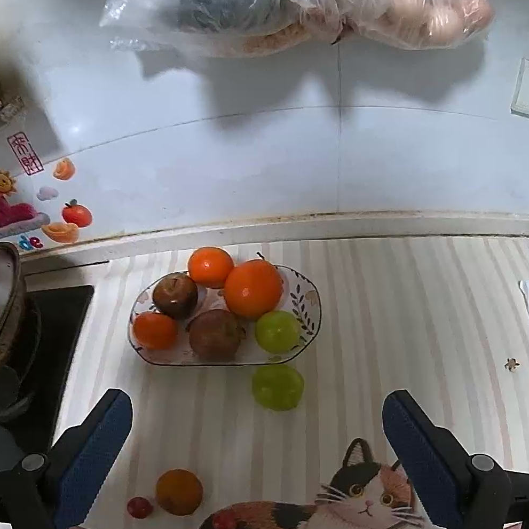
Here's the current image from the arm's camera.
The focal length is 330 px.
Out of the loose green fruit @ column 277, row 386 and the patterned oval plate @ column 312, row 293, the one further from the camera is the patterned oval plate.
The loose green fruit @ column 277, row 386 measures 6.2 centimeters across.
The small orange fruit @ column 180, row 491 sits 30.7 centimeters from the camera.
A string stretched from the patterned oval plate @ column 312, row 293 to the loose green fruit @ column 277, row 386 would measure 15.1 centimeters.
